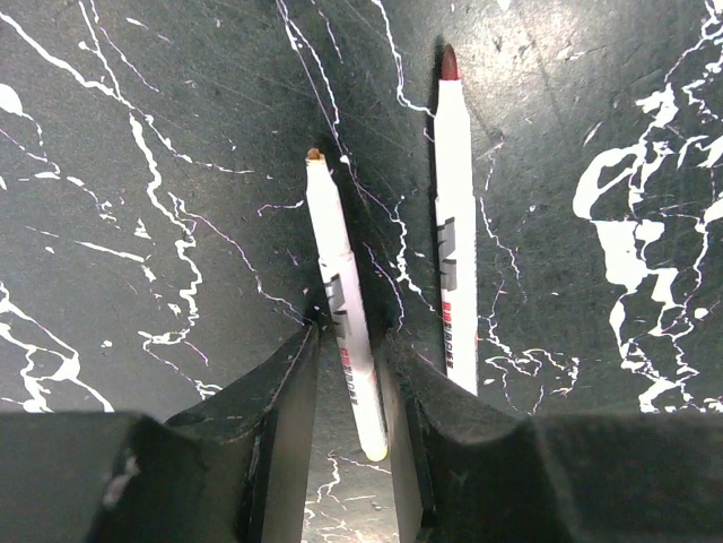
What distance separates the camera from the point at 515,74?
9.9 cm

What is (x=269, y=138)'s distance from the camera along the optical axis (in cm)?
10.8

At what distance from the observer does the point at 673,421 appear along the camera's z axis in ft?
0.11

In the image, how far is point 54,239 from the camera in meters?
0.13

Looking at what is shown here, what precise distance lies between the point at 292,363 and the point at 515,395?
103 mm

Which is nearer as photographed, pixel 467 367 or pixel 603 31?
pixel 603 31

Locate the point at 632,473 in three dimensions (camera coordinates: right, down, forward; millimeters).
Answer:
(20, 14, 31)

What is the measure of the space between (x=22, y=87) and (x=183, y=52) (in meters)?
0.04

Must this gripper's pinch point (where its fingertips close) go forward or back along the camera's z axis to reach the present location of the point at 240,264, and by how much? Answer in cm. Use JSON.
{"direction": "back", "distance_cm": 1.8}

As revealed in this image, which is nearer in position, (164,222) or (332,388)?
(164,222)

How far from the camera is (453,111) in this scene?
98 mm

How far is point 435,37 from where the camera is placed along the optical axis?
0.09 m

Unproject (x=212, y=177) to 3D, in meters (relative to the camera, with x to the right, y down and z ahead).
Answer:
(-0.036, -0.025, 0.114)

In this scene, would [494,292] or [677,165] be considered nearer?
[677,165]

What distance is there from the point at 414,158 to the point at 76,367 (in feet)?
0.46

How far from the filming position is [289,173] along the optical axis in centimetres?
11.4

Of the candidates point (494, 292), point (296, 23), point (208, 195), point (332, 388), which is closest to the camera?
point (296, 23)

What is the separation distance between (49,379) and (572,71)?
19.4cm

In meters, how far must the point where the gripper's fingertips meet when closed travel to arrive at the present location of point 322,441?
0.07

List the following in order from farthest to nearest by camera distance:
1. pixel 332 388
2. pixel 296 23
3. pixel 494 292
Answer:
pixel 332 388, pixel 494 292, pixel 296 23

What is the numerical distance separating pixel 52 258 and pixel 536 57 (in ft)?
0.46

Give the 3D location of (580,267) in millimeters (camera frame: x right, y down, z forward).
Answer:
(68, -2, 132)

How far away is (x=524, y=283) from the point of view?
13.5 cm

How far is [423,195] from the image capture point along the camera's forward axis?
11.7 cm

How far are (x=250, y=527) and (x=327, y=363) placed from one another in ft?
0.30

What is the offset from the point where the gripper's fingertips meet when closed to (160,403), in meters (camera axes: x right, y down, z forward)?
(-0.073, 0.031, 0.022)

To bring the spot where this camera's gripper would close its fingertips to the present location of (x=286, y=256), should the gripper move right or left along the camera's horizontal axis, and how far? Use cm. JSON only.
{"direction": "left", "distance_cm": 1.8}
